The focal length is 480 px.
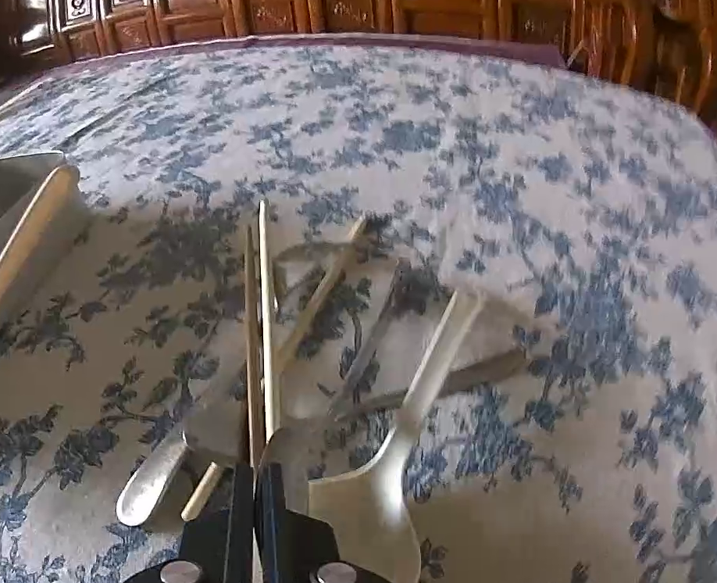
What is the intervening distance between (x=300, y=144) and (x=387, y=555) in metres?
0.304

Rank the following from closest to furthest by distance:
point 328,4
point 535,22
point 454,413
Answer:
point 454,413
point 535,22
point 328,4

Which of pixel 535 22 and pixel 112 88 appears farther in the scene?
pixel 535 22

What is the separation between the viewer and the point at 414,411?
183 mm

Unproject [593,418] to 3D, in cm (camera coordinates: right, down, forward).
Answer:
(10.2, 4.9, 18.2)

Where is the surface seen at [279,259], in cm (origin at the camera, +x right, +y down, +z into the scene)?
(-4.2, -1.7, 25.6)

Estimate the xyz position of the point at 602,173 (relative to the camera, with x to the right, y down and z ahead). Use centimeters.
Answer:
(19.5, -9.6, 33.8)

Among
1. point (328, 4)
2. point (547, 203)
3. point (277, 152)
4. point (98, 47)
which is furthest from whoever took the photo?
point (98, 47)

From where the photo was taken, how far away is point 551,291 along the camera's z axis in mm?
238

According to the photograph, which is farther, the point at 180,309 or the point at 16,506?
the point at 180,309

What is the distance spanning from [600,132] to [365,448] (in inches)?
15.20

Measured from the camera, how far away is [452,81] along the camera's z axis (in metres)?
0.477

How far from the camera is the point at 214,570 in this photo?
7.2 centimetres

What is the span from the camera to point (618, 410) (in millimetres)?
185

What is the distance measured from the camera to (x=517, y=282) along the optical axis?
0.796 feet

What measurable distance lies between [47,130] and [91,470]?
0.492 metres

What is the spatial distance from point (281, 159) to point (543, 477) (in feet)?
0.906

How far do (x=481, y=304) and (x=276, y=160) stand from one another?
0.646ft

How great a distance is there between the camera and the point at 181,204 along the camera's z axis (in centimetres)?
30.6

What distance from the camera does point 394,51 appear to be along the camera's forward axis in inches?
22.34

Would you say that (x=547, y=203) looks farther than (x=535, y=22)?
No

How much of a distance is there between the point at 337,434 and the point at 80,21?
1738 millimetres

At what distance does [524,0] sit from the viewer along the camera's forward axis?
0.982m
